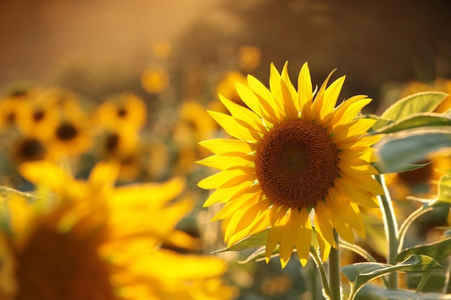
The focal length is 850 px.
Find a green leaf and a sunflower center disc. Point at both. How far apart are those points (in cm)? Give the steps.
Green leaf: pixel (413, 105), depth ~ 81.8 cm
Sunflower center disc: pixel (296, 163), depth ~ 81.3 cm
Difference across the image ~ 12.7 cm
Depth difference = 81.8 - 81.3 = 0.5 cm
Straight-line distance = sqrt(difference across the image**2 + depth difference**2) = sqrt(12.7**2 + 0.5**2) = 12.7 cm
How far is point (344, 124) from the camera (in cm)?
78.0
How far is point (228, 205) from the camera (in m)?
0.80
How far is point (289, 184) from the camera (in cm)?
80.6
